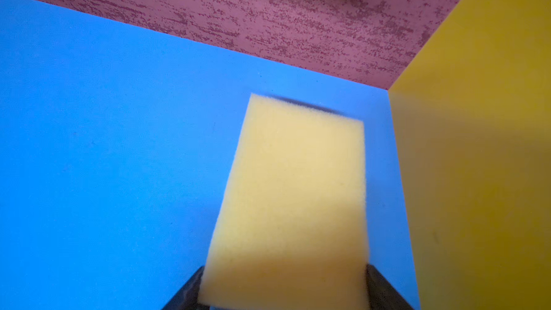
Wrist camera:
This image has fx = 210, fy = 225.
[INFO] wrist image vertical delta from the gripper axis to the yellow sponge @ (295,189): Up: 3.2 centimetres.
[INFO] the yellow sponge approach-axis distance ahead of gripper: 2.1 centimetres.
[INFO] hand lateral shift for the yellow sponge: Right: 0.7 centimetres.
